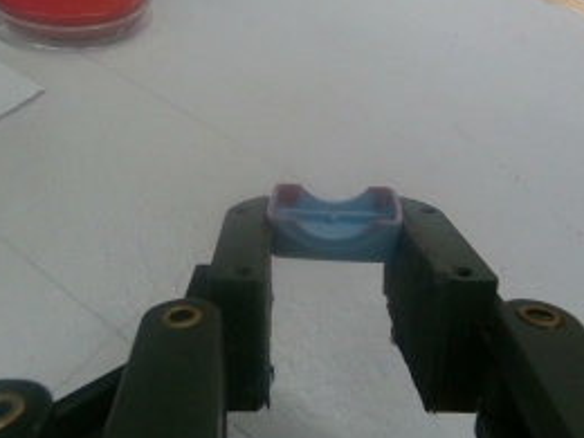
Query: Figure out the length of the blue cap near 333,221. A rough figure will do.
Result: 2 centimetres or so.
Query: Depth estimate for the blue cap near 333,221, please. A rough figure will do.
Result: The blue cap near 333,221 sits about 8 centimetres away.
